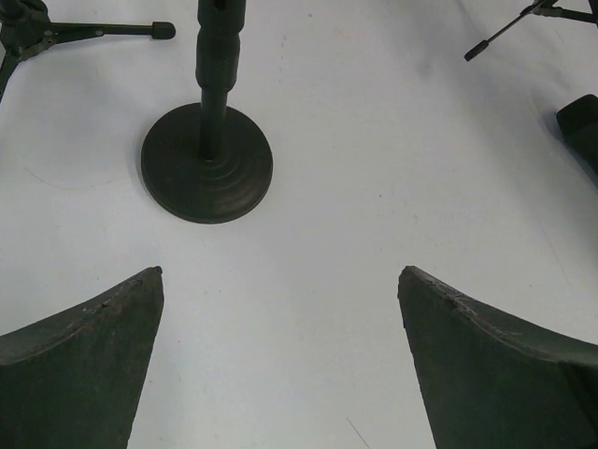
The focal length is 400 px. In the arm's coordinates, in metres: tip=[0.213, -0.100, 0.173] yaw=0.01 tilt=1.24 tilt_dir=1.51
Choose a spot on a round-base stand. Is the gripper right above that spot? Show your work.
Round-base stand: at (208, 192)
Where the gripper would land: (237, 328)
Error right in the image ≈ -0.028 m
Error up in the image ≈ 0.105 m
Image right, in the arm's axes = (cos(yaw), sin(yaw)) = (cos(0.01), sin(0.01)) = (1.000, 0.010)
Image up, in the arm's axes = (-sin(yaw), cos(yaw)) = (-0.010, 1.000)
Move = error right * image right + error up * image up = -0.028 * (1.000, 0.010) + 0.105 * (-0.010, 1.000) = (-0.029, 0.105) m
Goal = tip + move = (0.213, -0.100) + (-0.029, 0.105) = (0.184, 0.005) m
Length of the move = sqrt((-0.029)^2 + 0.105^2) = 0.109 m
Lined up (within 0.02 m)? 0.109 >= 0.02, so no
